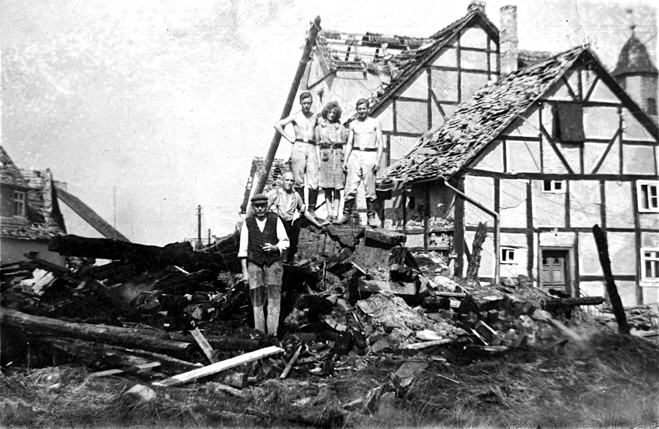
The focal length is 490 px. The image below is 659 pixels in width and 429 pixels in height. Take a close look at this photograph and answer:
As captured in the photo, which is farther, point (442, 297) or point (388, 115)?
point (388, 115)

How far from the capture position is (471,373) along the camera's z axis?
552 cm

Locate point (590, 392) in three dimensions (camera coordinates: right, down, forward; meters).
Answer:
(2.97, 2.03, 5.52)

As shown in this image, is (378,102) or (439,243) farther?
(378,102)

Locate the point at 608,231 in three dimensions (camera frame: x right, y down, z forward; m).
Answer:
(5.75, 0.35, 10.02)

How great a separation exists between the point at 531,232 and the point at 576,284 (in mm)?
1471

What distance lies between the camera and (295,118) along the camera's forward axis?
7.59 m

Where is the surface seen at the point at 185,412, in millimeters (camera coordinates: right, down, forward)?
(-1341, 1850, 4535)

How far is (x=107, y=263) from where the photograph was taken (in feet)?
22.9

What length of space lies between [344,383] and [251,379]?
3.15 feet

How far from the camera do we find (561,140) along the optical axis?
11062mm

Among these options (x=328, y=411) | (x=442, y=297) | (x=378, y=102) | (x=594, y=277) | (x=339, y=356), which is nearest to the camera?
(x=328, y=411)

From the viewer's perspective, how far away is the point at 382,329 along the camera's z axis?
20.5 feet

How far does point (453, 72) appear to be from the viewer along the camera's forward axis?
15016 millimetres

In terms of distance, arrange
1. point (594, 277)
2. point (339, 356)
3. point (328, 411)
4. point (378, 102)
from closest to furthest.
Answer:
point (328, 411) → point (339, 356) → point (594, 277) → point (378, 102)

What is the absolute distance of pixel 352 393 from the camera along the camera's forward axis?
4.93 meters

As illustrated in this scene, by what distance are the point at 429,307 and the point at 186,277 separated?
3.46 meters

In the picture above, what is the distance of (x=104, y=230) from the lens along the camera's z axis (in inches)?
257

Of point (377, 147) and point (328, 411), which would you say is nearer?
point (328, 411)

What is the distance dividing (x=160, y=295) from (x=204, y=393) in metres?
1.92

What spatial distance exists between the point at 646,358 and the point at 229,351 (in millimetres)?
5280

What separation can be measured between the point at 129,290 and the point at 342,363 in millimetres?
2909

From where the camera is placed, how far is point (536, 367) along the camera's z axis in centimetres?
579
